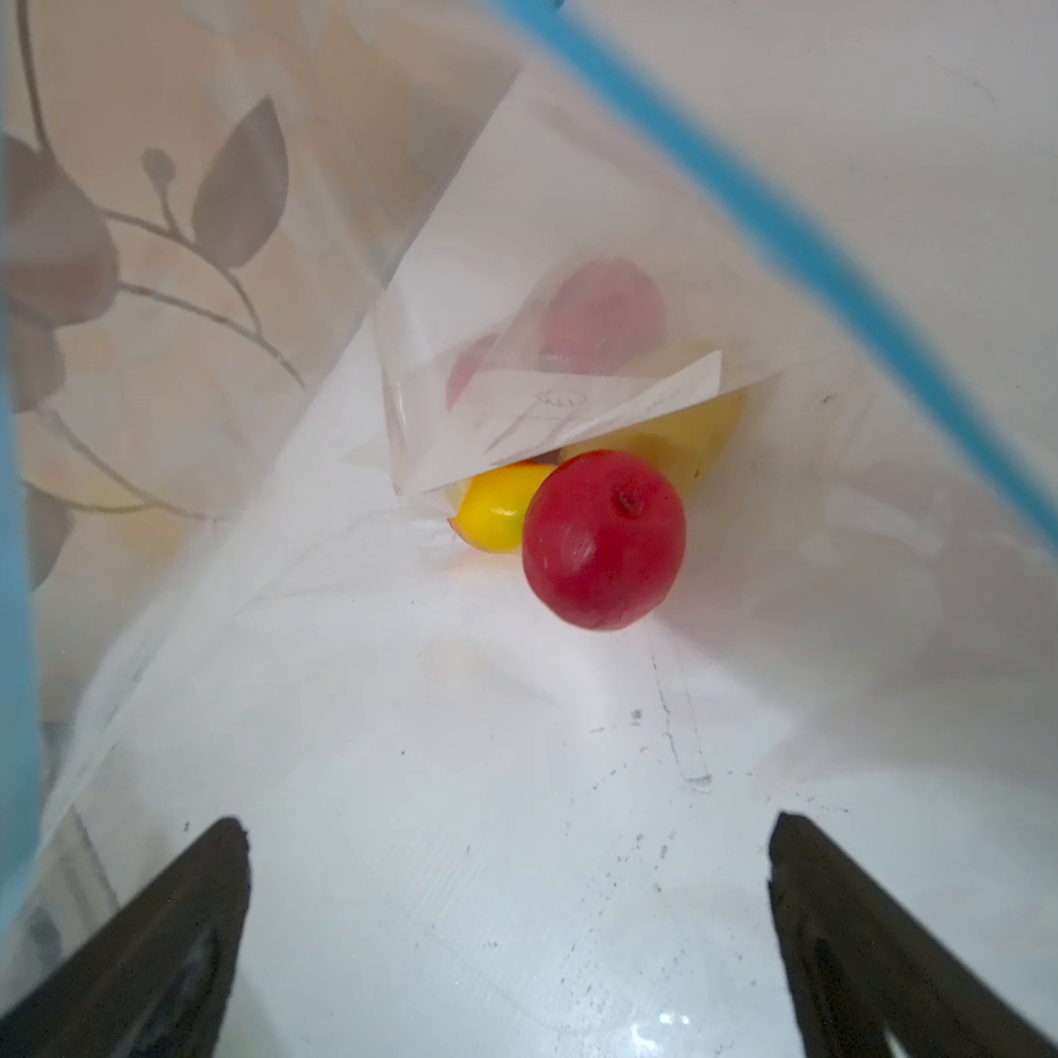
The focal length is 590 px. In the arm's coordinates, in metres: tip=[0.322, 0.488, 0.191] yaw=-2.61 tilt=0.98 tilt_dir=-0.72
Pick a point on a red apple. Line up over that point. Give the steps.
Red apple: at (603, 523)
Spot straight below the gripper: (692, 828)
Error right in the picture ~ -0.003 m
Error up in the picture ~ 0.091 m
Picture right, in the arm's axes = (cos(yaw), sin(yaw)) = (cos(-2.61), sin(-2.61)) = (-0.862, -0.507)
Picture up, in the arm's axes = (-sin(yaw), cos(yaw)) = (0.507, -0.862)
Move = error right * picture right + error up * picture up = -0.003 * (-0.862, -0.507) + 0.091 * (0.507, -0.862) = (0.049, -0.077) m
Target = tip + move = (0.322, 0.488) + (0.049, -0.077) = (0.371, 0.411) m
Length of the move = sqrt(0.049**2 + (-0.077)**2) = 0.091 m
Lined up before moving (within 0.02 m)? 0.091 >= 0.02, so no
